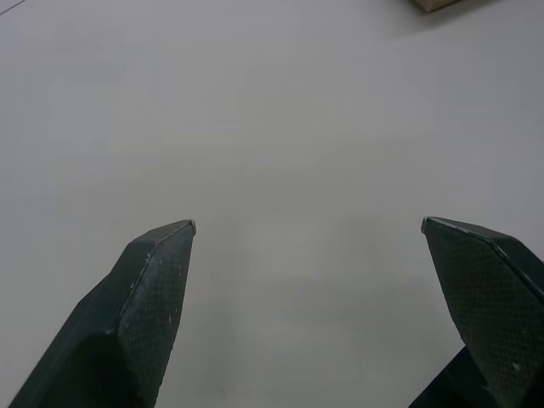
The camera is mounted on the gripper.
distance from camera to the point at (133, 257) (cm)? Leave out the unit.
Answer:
7
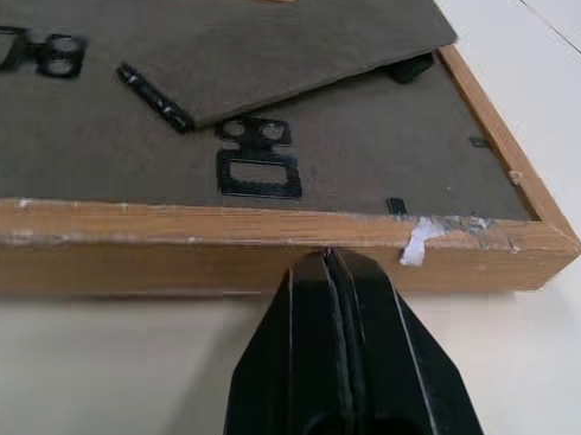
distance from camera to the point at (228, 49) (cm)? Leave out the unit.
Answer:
14
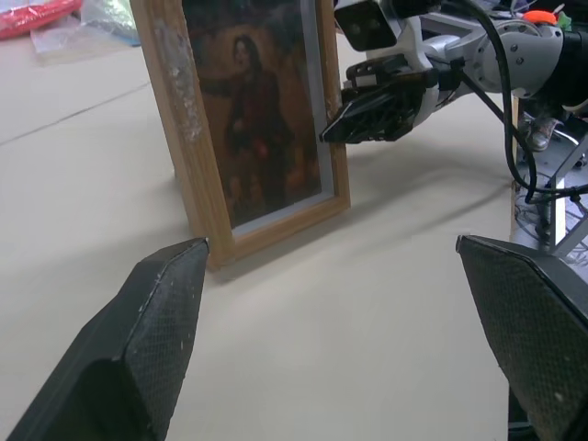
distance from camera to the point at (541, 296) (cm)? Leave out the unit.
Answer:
7
